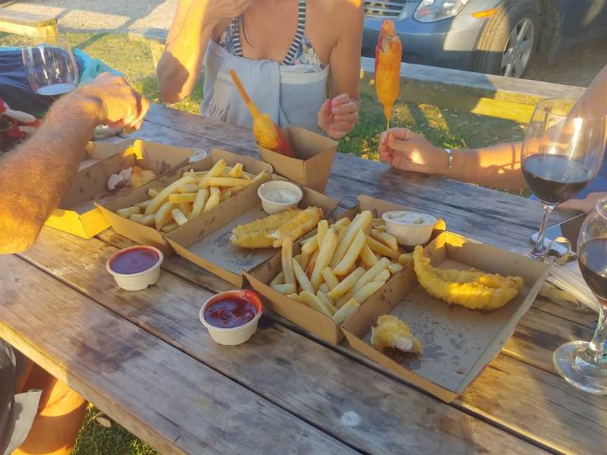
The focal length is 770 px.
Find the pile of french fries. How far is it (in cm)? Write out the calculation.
Pixel: (189, 196)
Edge pixels: (119, 215), (265, 173)
Apparent size = √((265 - 119)² + (215 - 173)²) = 152 px
Actual size ≈ 21.5 cm
Depth = focal length × actual size / apparent size = 770 × 21.5 / 152 = 108.9 cm
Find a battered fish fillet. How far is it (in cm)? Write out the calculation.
Pixel: (465, 285)
Edge pixels: (416, 272), (517, 295)
Apparent size = √((517 - 416)² + (295 - 272)²) = 104 px
Actual size ≈ 12.3 cm
Depth = focal length × actual size / apparent size = 770 × 12.3 / 104 = 91.1 cm
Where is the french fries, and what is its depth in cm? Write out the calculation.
Pixel: (341, 265)
Edge pixels: (282, 292), (395, 240)
Apparent size = √((395 - 282)² + (292 - 240)²) = 124 px
Actual size ≈ 15.3 cm
Depth = focal length × actual size / apparent size = 770 × 15.3 / 124 = 95.0 cm
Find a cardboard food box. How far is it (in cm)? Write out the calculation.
Pixel: (446, 321)
Edge pixels: (377, 362), (536, 261)
Apparent size = √((536 - 377)² + (362 - 261)²) = 188 px
Actual size ≈ 22.1 cm
Depth = focal length × actual size / apparent size = 770 × 22.1 / 188 = 90.5 cm
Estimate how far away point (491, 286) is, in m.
0.919
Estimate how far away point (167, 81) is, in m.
1.582
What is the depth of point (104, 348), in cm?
91.2
